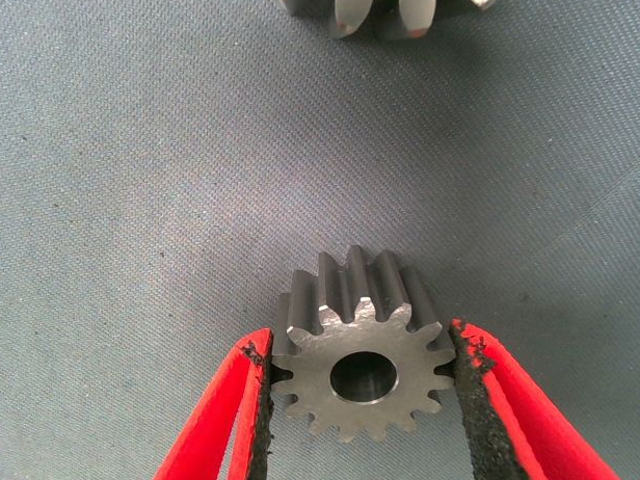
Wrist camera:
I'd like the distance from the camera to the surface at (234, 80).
Roughly 89 mm
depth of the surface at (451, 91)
Roughly 90 mm
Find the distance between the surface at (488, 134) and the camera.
Roughly 94 mm
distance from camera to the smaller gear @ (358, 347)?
Roughly 81 mm
